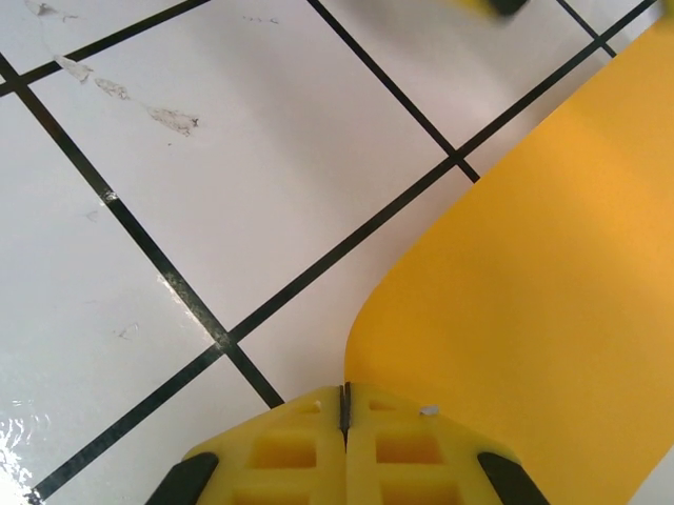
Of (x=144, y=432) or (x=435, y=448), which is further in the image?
(x=144, y=432)

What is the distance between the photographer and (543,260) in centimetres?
13.2

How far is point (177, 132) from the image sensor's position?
0.423 feet

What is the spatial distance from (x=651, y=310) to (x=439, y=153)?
87 millimetres

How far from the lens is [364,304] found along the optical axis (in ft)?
0.401

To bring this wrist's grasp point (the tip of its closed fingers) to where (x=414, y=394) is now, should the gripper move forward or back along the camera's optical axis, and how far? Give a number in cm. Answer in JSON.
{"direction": "forward", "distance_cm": 2.2}

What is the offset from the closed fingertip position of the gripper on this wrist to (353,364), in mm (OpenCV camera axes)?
(3, -4, 23)

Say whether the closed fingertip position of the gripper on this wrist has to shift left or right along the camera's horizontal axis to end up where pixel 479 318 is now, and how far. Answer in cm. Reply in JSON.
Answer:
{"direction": "right", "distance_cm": 4.1}

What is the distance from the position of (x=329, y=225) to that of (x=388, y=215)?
2.0 cm

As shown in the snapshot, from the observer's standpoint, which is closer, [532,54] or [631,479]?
[631,479]

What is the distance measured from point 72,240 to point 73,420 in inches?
1.86

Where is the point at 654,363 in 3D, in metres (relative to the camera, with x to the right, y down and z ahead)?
(0.101, 0.034, 0.131)

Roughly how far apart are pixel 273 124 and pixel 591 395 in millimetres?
130

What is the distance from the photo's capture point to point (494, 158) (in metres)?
0.152

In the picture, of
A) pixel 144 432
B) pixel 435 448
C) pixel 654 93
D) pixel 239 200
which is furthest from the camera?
pixel 654 93

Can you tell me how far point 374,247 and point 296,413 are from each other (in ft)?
0.220

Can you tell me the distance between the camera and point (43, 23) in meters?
0.130

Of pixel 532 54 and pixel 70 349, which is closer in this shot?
pixel 70 349

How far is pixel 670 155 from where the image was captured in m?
0.149

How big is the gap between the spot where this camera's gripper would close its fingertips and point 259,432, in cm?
2.8

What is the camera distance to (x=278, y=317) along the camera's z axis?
0.394ft

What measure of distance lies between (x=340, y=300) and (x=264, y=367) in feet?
0.096

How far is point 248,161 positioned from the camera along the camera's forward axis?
0.131 meters

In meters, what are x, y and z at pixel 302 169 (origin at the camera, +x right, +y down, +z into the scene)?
(-0.011, -0.028, 0.134)

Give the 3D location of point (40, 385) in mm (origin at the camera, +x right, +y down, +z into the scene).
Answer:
(-74, 32, 103)

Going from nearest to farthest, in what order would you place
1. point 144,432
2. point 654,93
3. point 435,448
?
point 435,448 → point 144,432 → point 654,93

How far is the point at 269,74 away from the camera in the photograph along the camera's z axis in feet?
0.465
